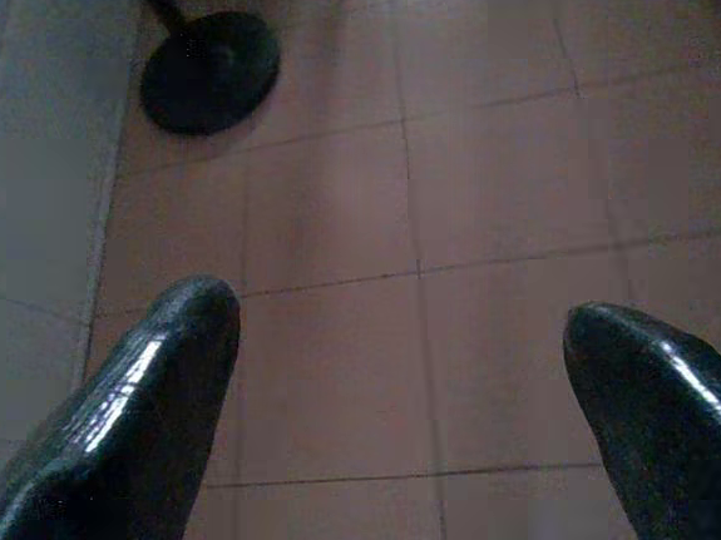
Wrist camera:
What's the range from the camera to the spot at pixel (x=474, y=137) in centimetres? 85.5
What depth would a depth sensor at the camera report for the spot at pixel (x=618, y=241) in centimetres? 74.1
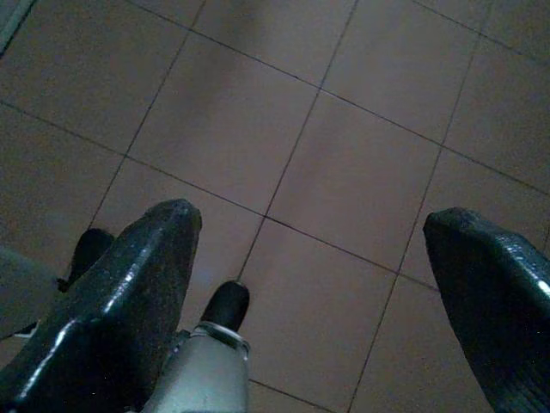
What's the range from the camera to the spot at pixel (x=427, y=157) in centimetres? 75.6
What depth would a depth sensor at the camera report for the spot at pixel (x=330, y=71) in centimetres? 74.4
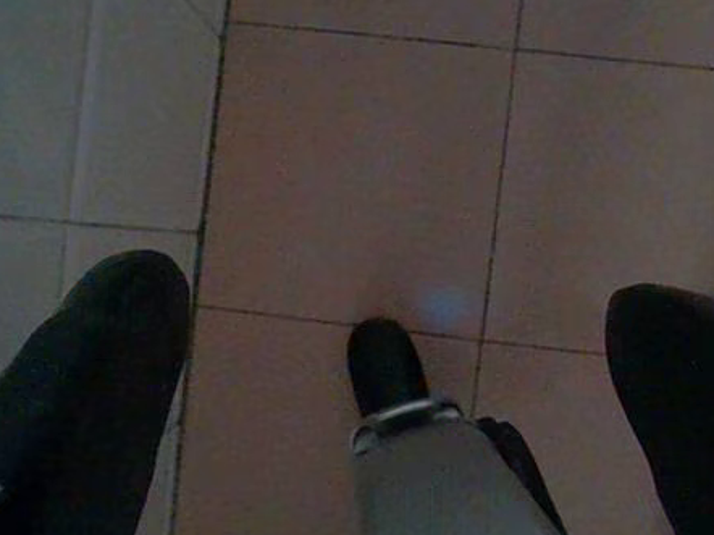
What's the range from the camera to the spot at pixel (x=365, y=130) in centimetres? 65.4
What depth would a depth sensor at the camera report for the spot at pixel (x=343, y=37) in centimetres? 65.1
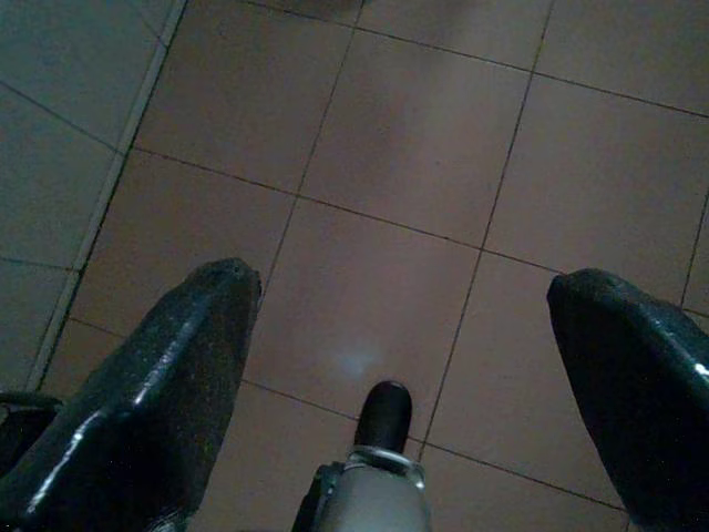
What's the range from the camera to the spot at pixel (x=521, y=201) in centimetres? 67.5
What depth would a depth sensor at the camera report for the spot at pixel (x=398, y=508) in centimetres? 24.9
